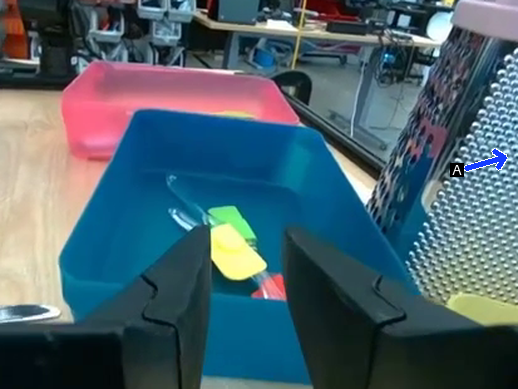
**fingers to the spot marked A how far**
189 mm

